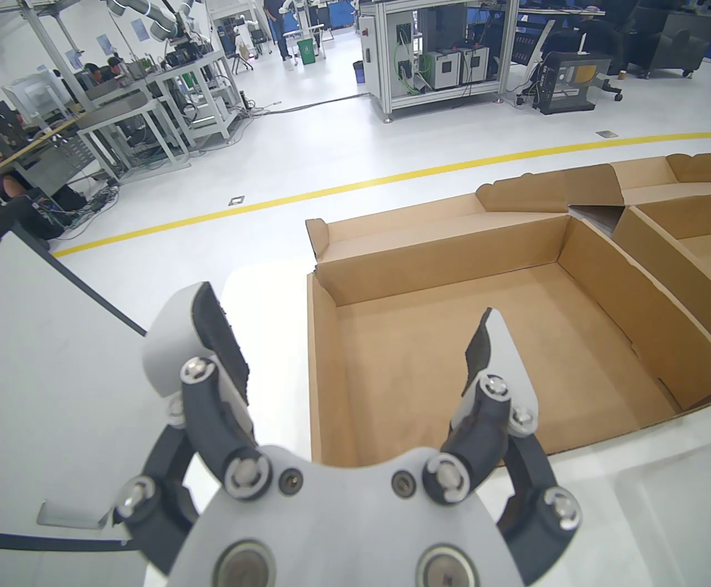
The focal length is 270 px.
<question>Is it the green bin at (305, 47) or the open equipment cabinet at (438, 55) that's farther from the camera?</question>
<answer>Probably the green bin.</answer>
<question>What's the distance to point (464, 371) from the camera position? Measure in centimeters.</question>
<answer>Looks like 26.5 cm.</answer>
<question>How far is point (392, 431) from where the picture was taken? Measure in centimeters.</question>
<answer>Point (392, 431) sits about 24.0 cm away.</answer>
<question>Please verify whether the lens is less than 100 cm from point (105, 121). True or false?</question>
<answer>false</answer>
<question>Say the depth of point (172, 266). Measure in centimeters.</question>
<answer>169.5 cm, roughly.</answer>
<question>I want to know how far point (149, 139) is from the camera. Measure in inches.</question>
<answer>It's about 124.4 in away.</answer>
